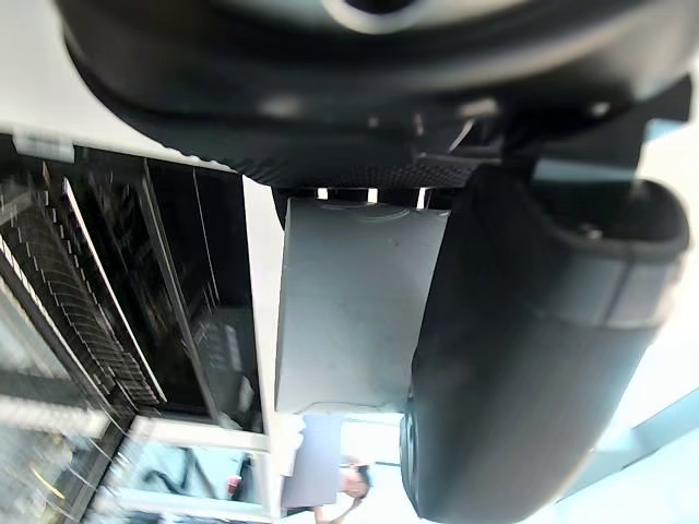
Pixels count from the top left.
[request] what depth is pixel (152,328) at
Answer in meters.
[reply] 0.523 meters.
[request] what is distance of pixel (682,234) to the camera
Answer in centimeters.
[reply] 4.2 centimeters.
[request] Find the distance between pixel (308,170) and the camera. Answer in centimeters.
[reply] 7.1 centimeters.
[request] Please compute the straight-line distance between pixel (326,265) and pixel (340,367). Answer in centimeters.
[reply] 2.8 centimeters.
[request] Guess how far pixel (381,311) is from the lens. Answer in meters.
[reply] 0.089 meters.
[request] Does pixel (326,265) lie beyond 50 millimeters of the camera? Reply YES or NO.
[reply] YES.
